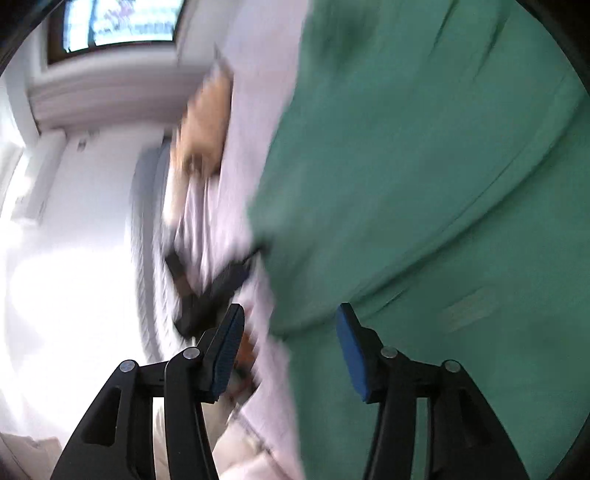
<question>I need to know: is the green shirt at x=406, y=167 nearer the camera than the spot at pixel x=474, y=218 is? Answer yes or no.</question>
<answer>no</answer>
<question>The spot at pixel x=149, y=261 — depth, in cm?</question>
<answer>Its depth is about 113.0 cm.</answer>
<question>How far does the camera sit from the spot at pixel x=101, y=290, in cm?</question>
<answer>I'd estimate 108.8 cm.</answer>
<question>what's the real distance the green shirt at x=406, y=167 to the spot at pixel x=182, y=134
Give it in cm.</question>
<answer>approx 78.9 cm</answer>
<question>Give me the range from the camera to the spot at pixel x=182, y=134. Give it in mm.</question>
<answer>It's 659 mm away.</answer>
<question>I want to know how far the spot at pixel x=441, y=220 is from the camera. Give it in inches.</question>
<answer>I'd estimate 3.8 in.</answer>
